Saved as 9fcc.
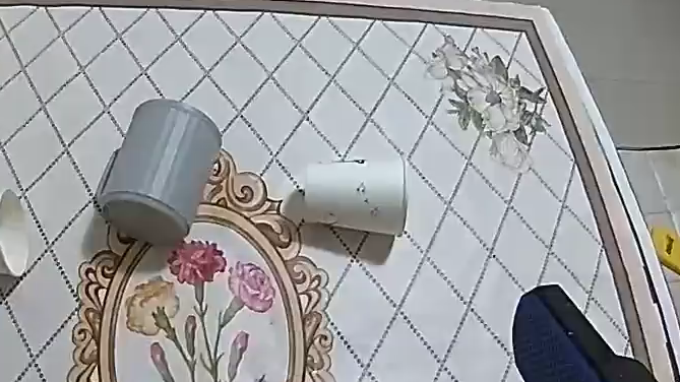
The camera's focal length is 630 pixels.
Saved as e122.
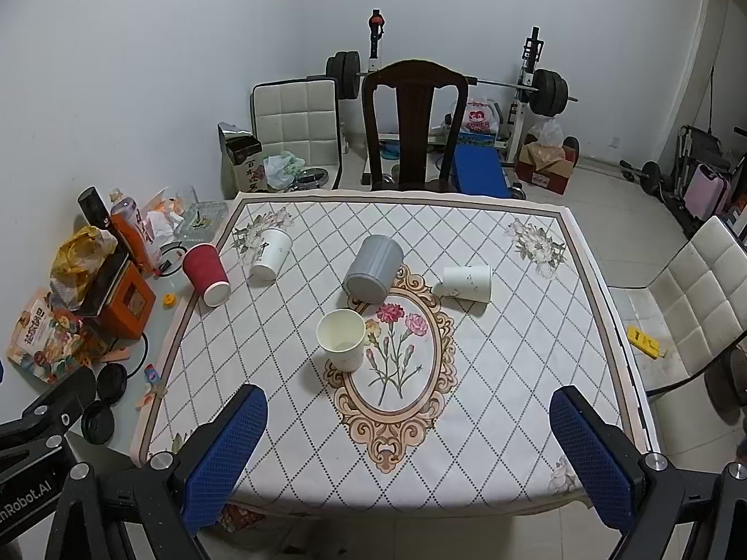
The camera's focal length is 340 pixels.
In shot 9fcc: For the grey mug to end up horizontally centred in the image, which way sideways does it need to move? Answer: right
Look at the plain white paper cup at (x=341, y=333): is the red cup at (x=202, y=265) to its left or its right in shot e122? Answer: left
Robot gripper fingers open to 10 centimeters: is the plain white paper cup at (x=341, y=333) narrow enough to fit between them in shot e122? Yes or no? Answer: yes
